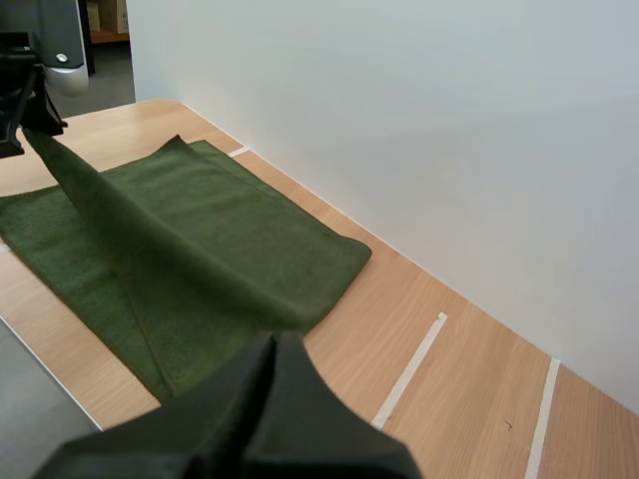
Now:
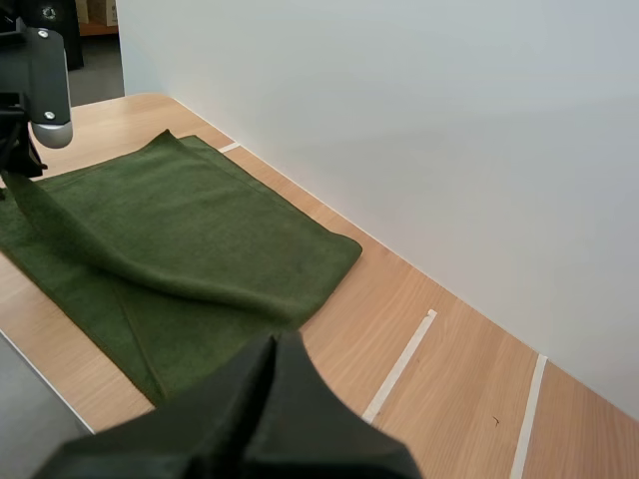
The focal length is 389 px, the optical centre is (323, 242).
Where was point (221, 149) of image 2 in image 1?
[230, 153]
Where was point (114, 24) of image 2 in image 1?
[125, 31]
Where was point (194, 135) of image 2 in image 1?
[204, 140]
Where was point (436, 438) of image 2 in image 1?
[448, 443]
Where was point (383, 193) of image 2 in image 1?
[393, 196]
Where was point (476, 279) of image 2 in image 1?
[487, 282]
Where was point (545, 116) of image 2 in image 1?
[556, 117]
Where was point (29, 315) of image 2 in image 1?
[44, 319]
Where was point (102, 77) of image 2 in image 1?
[113, 84]
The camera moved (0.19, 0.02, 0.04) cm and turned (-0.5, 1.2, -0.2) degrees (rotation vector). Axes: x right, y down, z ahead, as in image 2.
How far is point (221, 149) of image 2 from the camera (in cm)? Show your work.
Match in image 1: (230, 153)
Lens distortion: small
Corrected for the turn = (230, 153) rotated by (0.5, -1.2, 0.2) degrees = (221, 149)
Shift in x = 221 - 221 = 0 px, too small to triangulate
Depth by eye ~ 68.5 cm
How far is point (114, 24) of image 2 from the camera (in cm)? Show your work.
Match in image 1: (125, 31)
Lens distortion: small
Corrected for the turn = (125, 31) rotated by (0.5, -1.2, 0.2) degrees = (114, 24)
Shift in x = 114 - 114 = 0 px, too small to triangulate
Depth by eye ~ 221.1 cm
